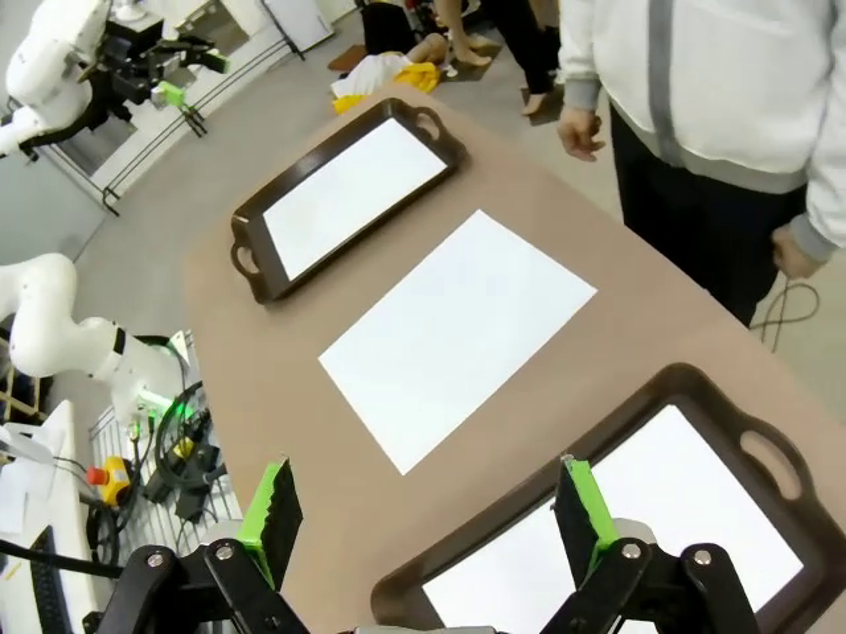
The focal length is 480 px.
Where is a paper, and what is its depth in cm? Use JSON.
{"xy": [451, 333], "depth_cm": 55.9}
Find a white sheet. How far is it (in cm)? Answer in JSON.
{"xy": [665, 481], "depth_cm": 38.4}
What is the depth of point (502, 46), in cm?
245.1
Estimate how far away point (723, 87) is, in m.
0.385
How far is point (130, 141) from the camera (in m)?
3.614
